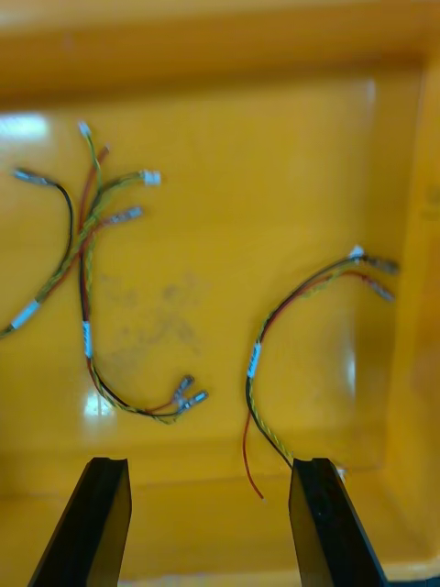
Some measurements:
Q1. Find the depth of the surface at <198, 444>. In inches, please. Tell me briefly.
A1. I'd say 10.2 in.

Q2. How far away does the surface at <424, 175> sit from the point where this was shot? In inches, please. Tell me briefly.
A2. The depth is 7.4 in.

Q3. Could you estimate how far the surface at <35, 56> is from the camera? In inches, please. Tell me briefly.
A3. Roughly 5.4 in.

